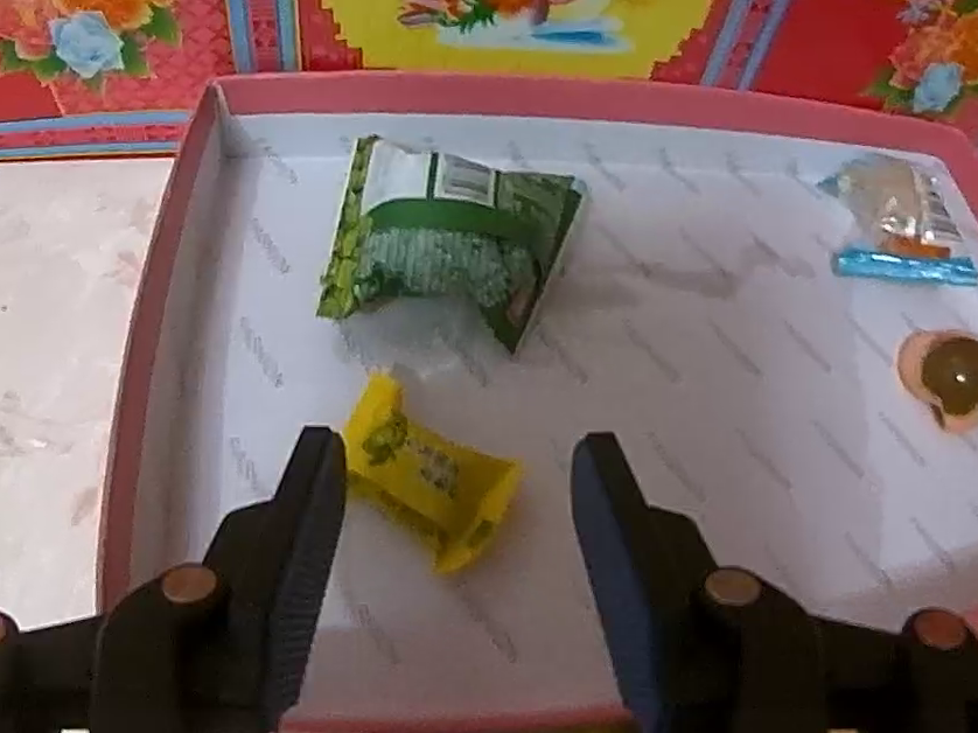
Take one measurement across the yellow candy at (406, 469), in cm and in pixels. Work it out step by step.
Real size ~ 4.2 cm
Edge pixels: (345, 427), (498, 531)
Size in pixels = sqrt((498 - 345)**2 + (531 - 427)**2) = 185 px
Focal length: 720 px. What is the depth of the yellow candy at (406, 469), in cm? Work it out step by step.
Depth = focal length * real size / size in pixels = 720 * 4.2 / 185 = 16.3 cm
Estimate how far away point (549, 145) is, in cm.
23.2
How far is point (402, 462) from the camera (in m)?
0.152
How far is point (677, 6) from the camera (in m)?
0.198
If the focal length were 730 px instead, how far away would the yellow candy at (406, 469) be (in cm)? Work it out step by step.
Depth = focal length * real size / size in pixels = 730 * 4.2 / 185 = 16.6 cm
